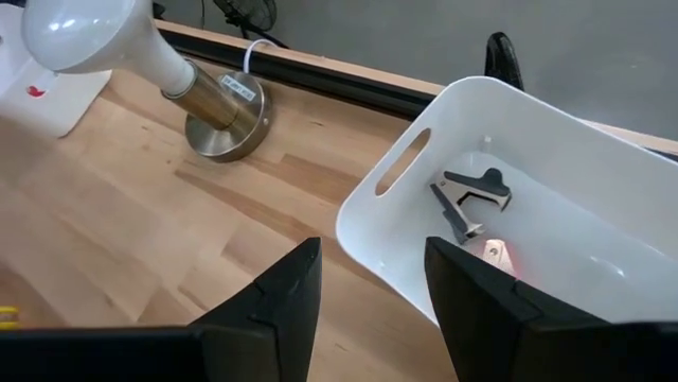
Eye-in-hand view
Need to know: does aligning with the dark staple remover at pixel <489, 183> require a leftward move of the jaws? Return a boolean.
False

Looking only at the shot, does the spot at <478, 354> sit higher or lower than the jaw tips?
Lower.

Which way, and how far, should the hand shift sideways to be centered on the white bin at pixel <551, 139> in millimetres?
Right: 114 millimetres.

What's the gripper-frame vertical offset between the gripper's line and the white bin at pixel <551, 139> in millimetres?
Up: 12 millimetres.

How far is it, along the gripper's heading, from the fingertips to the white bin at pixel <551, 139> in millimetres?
109 millimetres.

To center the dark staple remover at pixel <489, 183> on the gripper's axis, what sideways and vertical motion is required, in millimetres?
Right: 89 millimetres, down: 22 millimetres.

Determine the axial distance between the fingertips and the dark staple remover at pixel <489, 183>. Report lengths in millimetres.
127 millimetres.

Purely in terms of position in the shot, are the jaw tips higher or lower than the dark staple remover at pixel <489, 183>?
Lower.

